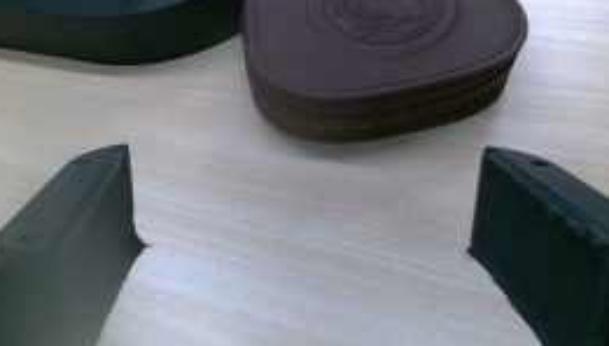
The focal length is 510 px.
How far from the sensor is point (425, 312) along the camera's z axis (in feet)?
0.523

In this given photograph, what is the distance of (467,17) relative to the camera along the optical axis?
0.646ft

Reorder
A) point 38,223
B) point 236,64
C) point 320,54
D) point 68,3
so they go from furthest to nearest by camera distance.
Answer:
point 68,3 > point 236,64 > point 320,54 > point 38,223

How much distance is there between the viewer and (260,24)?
0.204 m

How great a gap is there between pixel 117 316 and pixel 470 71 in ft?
0.479

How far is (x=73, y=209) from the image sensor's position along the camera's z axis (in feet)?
0.244

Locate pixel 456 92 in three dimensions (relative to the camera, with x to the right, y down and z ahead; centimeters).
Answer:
(5.4, -2.9, 18.6)

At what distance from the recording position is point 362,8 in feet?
0.670

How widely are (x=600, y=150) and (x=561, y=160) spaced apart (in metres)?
0.014

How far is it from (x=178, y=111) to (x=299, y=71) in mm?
62

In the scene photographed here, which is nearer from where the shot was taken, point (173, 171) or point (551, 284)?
point (551, 284)

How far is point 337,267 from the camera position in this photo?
0.170 meters

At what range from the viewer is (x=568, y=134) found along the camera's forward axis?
194mm

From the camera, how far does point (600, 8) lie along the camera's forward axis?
23.3 cm

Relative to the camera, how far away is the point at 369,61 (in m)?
0.186

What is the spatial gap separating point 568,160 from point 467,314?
2.81 inches

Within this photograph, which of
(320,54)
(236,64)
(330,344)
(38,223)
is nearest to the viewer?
(38,223)

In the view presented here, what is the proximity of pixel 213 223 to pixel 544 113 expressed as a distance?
0.132 m

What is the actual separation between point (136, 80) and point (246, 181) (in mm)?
82

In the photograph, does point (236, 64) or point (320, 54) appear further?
point (236, 64)

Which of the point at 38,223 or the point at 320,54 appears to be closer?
the point at 38,223

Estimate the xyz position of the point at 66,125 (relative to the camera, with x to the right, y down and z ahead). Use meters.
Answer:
(-0.106, -0.021, 0.217)

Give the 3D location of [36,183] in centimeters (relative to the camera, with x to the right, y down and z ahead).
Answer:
(-11.0, 0.4, 19.9)
